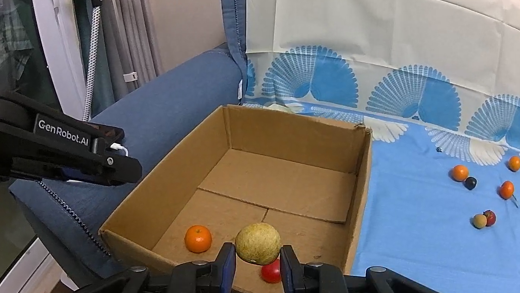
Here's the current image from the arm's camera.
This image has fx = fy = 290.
I'm about to grab the orange at (x=198, y=239). How wide is it (cm)? Reply in plain English.
I'd put it at 3.8 centimeters.
Give me the direct distance from the pale fruit at (x=257, y=241) to the yellowish fruit at (x=479, y=221). [cm] Reply in plain English.
Just about 48.3 centimeters.
Taking depth into account, what's the distance between the orange at (x=198, y=239) and the red fruit at (x=270, y=272) (cm)? Reply in plain English.
It's about 10.8 centimeters.
Camera-to-red fruit at (x=270, y=272) range (cm)? Reply in plain English.
The camera is 34.0 centimeters from the red fruit at (x=270, y=272).
